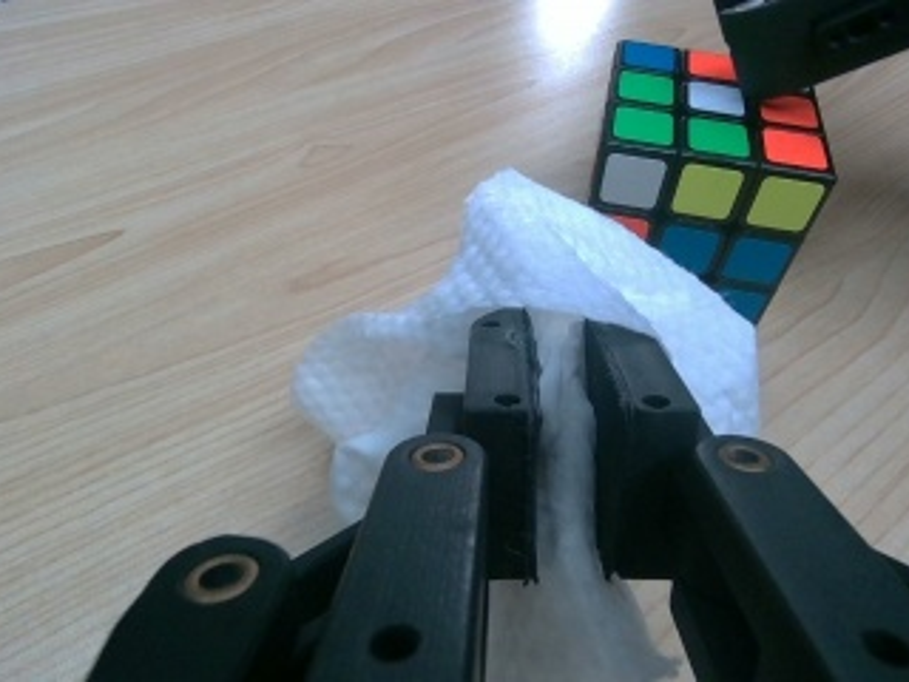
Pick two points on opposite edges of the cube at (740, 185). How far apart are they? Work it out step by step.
Physical size ≈ 5.8 cm
Opposite edges: (603, 117), (814, 222)
Apparent size = √((814 - 603)² + (222 - 117)²) = 236 px
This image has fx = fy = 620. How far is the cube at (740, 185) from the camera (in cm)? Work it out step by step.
Distance from the camera = focal length · physical size / apparent size = 620 · 5.8 / 236 = 15.2 cm
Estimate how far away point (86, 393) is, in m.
0.161
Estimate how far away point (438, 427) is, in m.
0.083
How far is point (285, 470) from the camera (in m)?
0.150
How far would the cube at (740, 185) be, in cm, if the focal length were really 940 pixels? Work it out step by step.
Distance from the camera = focal length · physical size / apparent size = 940 · 5.8 / 236 = 23.1 cm
